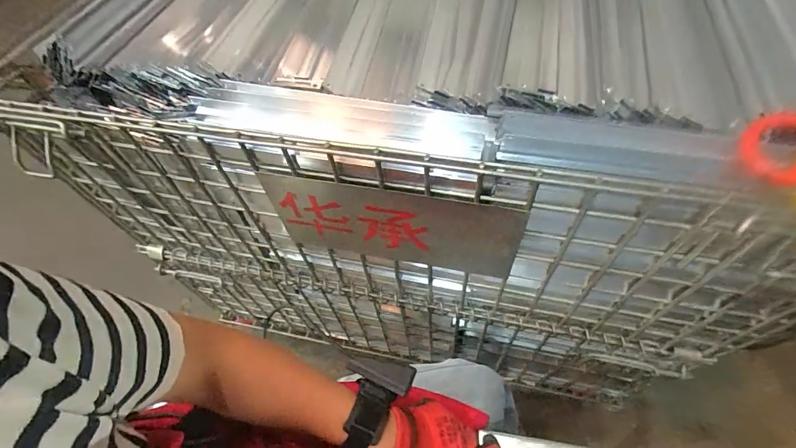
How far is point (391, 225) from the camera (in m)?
0.483
